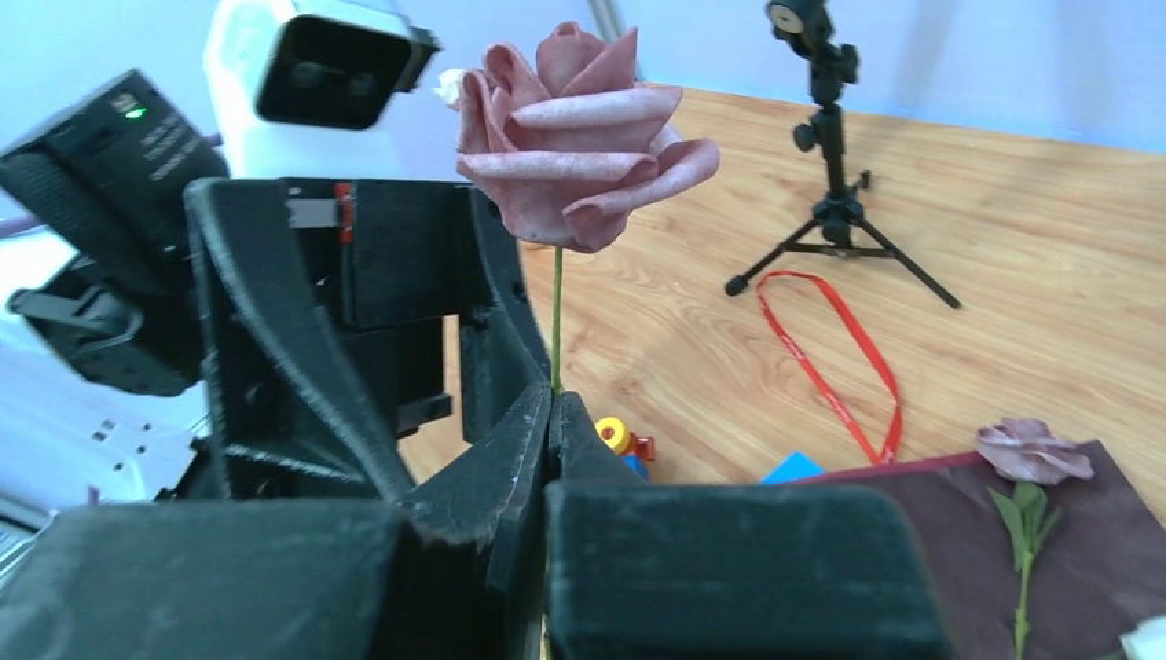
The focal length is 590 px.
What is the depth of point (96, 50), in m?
0.590
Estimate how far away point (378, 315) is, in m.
0.198
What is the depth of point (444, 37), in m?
0.785
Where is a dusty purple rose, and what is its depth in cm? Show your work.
Pixel: (1034, 457)
Endpoints: (1034, 481), (1037, 419)
Apparent size = √((1037 - 1034)² + (481 - 419)²) = 62 px
True size ≈ 3.8 cm
Distance from the camera = focal length × true size / apparent size = 590 × 3.8 / 62 = 36.2 cm
